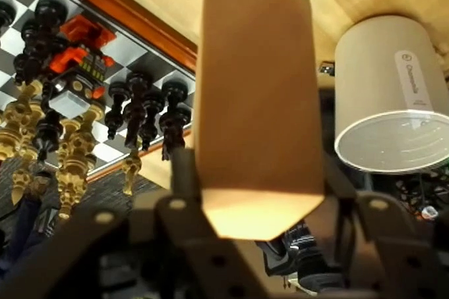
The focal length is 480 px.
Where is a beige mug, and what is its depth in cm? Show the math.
Pixel: (382, 59)
Edge pixels: (398, 16), (400, 173)
Apparent span = √((400 − 398)² + (173 − 16)²) = 157 px
Physical span ≈ 14.9 cm
Distance = focal length × physical span ÷ apparent span = 480 × 14.9 ÷ 157 = 45.6 cm
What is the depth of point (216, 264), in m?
0.093
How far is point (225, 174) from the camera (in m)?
0.144
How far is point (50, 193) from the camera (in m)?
3.299
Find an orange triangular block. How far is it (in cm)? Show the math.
Pixel: (260, 84)
Edge pixels: (193, 114), (320, 114)
Apparent span = 320 − 193 = 127 px
Physical span ≈ 4.0 cm
Distance = focal length × physical span ÷ apparent span = 480 × 4.0 ÷ 127 = 15.1 cm
